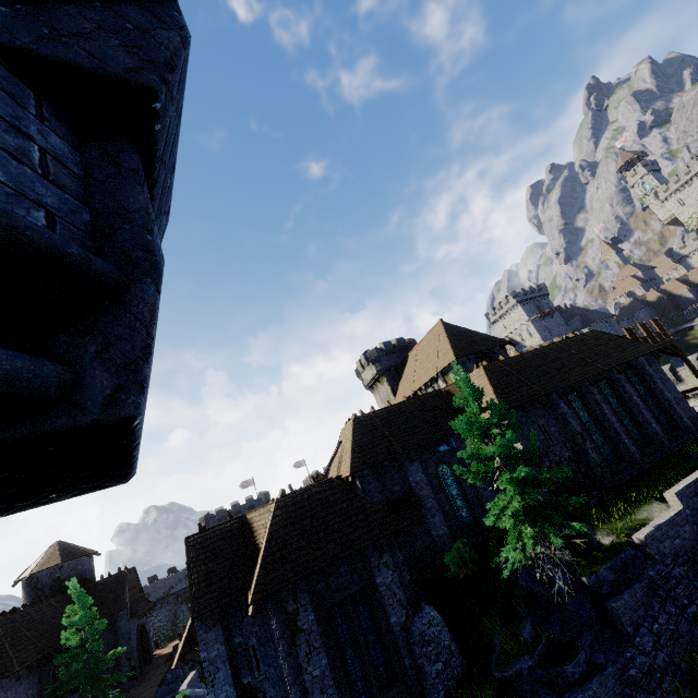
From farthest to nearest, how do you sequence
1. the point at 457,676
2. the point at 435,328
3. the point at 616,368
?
the point at 435,328 → the point at 616,368 → the point at 457,676

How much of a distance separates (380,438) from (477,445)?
666 cm

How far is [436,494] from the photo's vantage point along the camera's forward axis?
20438 mm

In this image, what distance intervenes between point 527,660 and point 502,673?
1.01 meters

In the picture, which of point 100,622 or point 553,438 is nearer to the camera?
point 553,438

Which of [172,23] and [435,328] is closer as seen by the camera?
[172,23]

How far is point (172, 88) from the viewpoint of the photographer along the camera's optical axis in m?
1.73

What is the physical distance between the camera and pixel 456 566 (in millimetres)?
17547

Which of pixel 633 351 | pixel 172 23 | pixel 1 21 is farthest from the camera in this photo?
pixel 633 351

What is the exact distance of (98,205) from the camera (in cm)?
136

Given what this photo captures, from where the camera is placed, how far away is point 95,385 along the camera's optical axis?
3.47ft

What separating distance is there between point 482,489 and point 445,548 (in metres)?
4.19

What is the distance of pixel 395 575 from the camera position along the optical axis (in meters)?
15.2

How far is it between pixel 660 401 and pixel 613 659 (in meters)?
18.4

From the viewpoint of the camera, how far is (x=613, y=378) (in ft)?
77.6

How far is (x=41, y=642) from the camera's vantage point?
24.5 m

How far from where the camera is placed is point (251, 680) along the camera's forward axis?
14938 millimetres

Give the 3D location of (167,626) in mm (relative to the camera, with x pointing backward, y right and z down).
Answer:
(-54344, -28276, 43220)

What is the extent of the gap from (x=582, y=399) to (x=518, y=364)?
4.28 metres

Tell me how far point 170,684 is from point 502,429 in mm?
33009

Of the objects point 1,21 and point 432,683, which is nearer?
point 1,21

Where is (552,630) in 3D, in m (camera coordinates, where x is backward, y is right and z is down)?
(-12.68, 7.39, 10.24)

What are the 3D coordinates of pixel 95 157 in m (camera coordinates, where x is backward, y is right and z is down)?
(-1.47, -1.07, -0.80)
